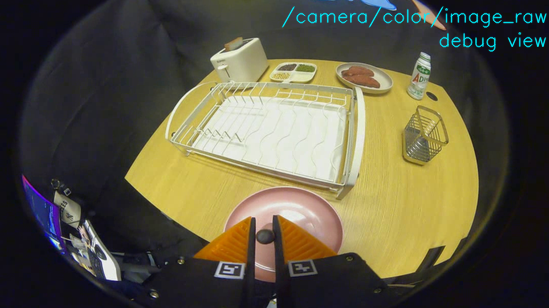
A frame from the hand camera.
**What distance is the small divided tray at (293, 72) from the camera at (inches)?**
19.8

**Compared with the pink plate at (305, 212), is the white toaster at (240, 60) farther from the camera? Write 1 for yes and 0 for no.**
1

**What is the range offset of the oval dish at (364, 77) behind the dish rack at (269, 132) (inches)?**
2.2

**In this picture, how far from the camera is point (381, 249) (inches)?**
7.2

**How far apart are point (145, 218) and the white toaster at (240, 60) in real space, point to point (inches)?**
38.8

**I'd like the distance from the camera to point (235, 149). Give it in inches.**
14.2

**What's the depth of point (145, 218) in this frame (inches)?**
25.7

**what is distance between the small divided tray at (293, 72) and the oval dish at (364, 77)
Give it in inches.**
9.3

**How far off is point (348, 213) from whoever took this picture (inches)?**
9.4

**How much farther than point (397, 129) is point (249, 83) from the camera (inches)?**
3.2

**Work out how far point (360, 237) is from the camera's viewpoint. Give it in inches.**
8.2

